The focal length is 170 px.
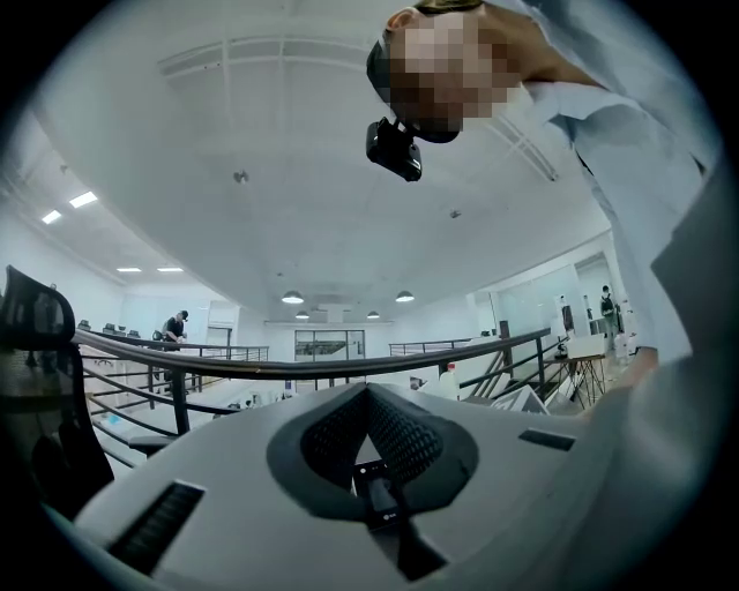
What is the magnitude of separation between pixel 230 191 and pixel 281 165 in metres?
1.085

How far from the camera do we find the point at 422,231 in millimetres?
3901

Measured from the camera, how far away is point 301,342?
7226 millimetres

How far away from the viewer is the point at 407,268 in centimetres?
561.3

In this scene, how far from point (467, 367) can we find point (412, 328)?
14.524 ft

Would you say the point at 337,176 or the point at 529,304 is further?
the point at 529,304

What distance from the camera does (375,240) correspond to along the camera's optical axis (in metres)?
4.195

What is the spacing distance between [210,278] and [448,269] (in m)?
5.797

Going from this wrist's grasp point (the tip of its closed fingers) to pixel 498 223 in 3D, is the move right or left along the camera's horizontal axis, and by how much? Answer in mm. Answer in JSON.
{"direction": "right", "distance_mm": 2750}

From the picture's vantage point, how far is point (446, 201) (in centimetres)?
298.2

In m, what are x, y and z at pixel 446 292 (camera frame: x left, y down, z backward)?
(-2.205, -0.101, -4.816)

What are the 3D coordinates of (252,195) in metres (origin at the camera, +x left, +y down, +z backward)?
(2.083, -1.779, -2.476)

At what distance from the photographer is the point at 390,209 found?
323.4 cm

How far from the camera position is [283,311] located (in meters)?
6.973

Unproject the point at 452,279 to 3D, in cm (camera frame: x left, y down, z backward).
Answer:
(-225.2, -44.7, -452.9)

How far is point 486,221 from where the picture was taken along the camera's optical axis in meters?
3.347

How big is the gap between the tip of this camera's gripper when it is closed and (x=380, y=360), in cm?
79.7

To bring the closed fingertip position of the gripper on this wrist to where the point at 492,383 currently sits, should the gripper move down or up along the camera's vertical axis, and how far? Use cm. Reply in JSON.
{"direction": "down", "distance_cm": 169.2}

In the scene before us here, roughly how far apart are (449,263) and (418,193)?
2.355 m

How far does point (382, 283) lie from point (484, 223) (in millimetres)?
3889

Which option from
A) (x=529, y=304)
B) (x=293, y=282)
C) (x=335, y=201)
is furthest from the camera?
(x=293, y=282)

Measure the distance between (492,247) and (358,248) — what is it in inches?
127.06

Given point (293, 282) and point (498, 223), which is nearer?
point (498, 223)

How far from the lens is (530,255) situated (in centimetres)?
256.4

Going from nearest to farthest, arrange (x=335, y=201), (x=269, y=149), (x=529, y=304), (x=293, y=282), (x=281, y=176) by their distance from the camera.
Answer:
(x=269, y=149)
(x=281, y=176)
(x=335, y=201)
(x=529, y=304)
(x=293, y=282)

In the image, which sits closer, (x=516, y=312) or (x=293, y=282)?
(x=516, y=312)

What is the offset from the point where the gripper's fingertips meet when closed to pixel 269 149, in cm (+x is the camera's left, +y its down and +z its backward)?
(141.3, -210.6, -168.5)
